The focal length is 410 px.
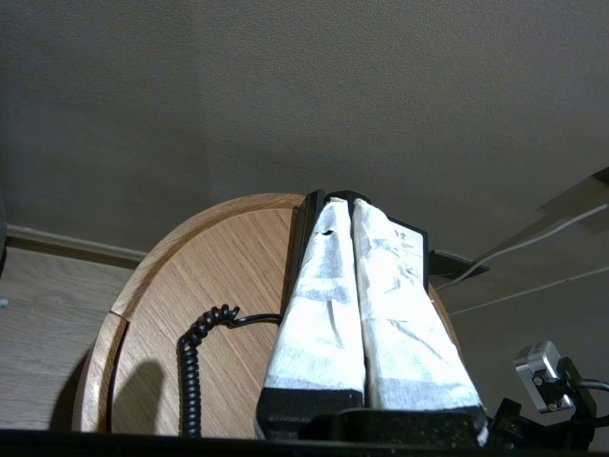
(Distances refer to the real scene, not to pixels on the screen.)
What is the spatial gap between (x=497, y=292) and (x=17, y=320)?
1.027 meters

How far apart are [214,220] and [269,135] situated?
0.139 metres

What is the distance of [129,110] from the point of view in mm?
461

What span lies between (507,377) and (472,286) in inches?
10.46

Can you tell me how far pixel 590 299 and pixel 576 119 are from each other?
0.562 metres

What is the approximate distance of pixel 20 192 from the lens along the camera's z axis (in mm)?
645

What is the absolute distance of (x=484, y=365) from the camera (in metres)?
1.097

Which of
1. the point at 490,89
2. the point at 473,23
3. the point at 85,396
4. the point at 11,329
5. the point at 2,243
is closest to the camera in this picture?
the point at 85,396

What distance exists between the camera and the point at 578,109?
441 millimetres

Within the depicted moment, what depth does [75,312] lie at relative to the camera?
825mm

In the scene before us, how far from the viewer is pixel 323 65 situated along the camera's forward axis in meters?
0.400

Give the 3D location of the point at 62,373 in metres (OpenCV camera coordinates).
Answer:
(-0.459, 0.277, 0.793)

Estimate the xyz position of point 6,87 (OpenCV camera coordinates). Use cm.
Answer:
(-30.5, -14.5, 43.1)

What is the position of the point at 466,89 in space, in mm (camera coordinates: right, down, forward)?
(168, -143, 423)

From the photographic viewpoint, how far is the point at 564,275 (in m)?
0.858

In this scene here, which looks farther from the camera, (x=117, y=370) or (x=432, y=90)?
(x=432, y=90)

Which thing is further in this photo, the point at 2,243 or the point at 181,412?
the point at 2,243

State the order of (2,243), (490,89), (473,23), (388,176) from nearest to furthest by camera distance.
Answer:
1. (473,23)
2. (490,89)
3. (388,176)
4. (2,243)

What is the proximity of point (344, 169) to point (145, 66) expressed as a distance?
0.272 meters

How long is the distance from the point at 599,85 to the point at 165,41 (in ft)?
1.391

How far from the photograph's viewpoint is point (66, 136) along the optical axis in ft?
1.658

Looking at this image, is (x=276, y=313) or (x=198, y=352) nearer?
(x=198, y=352)

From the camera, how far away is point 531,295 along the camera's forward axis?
99.3 centimetres
